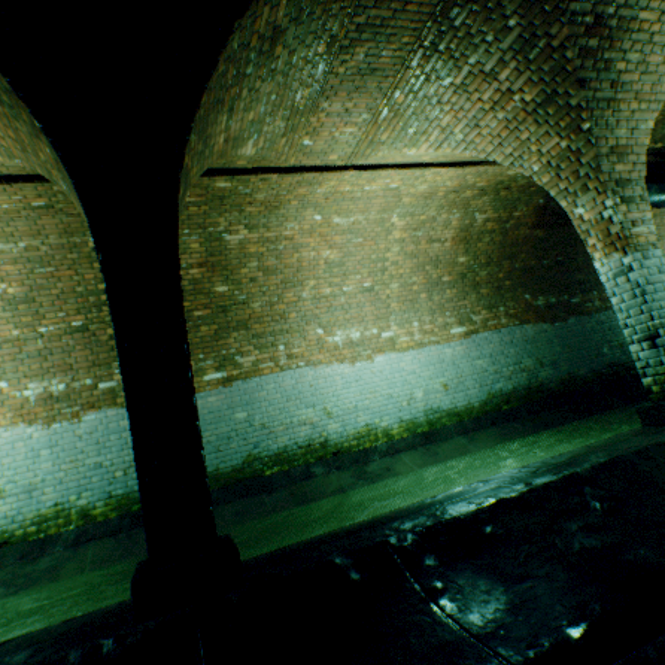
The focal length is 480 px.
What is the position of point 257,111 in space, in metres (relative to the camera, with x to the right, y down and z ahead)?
(-0.77, -2.29, 4.85)

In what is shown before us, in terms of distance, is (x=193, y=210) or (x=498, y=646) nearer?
(x=498, y=646)

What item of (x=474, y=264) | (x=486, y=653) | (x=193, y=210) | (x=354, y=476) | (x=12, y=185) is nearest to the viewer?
(x=486, y=653)

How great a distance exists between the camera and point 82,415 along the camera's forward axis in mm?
7580

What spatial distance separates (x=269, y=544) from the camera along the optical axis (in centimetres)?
630

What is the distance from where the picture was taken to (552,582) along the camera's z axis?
108 inches

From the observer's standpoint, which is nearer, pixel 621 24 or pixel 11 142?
pixel 11 142

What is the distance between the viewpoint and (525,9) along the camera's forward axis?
14.1 ft

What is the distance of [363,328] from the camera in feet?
30.4

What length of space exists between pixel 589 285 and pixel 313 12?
9832 mm

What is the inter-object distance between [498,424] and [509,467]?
7.28ft

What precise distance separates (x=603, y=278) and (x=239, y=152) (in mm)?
4375

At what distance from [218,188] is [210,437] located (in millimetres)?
4034

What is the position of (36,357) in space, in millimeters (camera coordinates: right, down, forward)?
(-4501, 361, 7471)

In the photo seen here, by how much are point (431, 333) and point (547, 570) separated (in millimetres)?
7044

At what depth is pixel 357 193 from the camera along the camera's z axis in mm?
7642

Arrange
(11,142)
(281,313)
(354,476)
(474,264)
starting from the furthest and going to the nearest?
(474,264)
(281,313)
(354,476)
(11,142)

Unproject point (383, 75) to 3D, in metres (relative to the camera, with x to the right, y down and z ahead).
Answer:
(0.58, -2.87, 5.17)

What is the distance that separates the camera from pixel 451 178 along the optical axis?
786 centimetres

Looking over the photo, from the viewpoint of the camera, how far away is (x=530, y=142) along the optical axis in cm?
543

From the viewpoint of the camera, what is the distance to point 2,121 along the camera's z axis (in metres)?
3.78

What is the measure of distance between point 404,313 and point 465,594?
7.10 meters

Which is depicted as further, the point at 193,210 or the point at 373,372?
the point at 373,372
